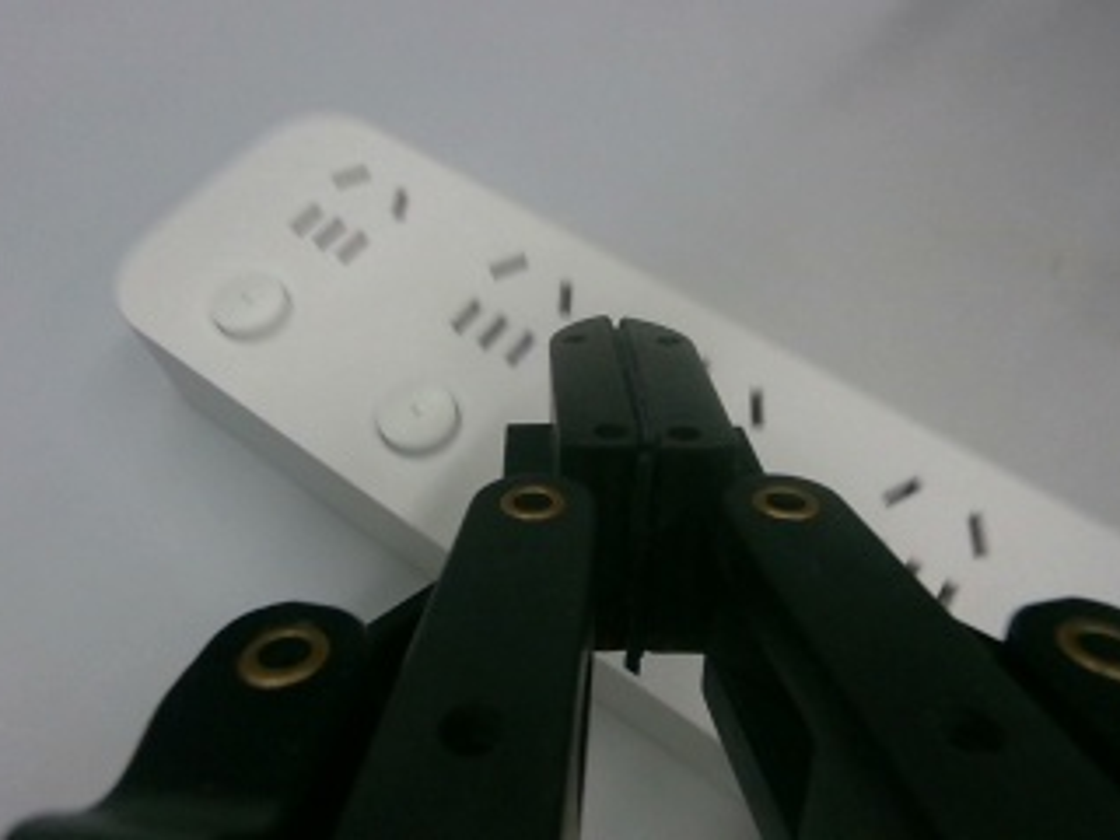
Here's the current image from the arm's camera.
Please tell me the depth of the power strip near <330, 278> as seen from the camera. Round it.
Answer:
The power strip near <330, 278> lies at roughly 15 centimeters from the camera.
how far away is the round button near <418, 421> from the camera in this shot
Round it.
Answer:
Along the camera's viewing axis, the round button near <418, 421> is 14 centimeters out.
